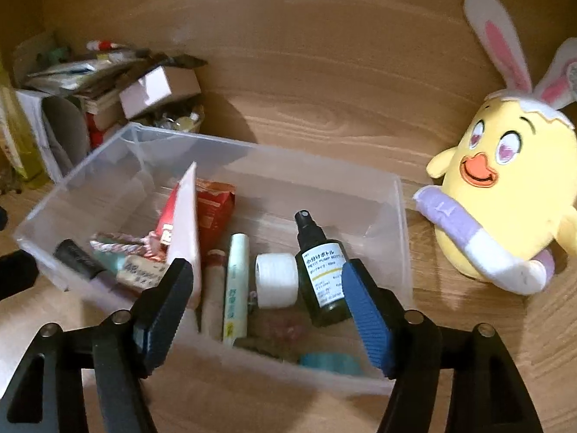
### For the yellow chick plush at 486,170 to come early in a sideways sweep across the picture, which side should the sweep start on, right or left?
right

### Starting at the dark spray bottle at 322,256 in the picture, which horizontal direction leads away from the yellow chick plush, left or right?
left

### If your eyes travel up the frame, which of the dark spray bottle at 322,256 or the yellow chick plush is the final one they meet?
the yellow chick plush

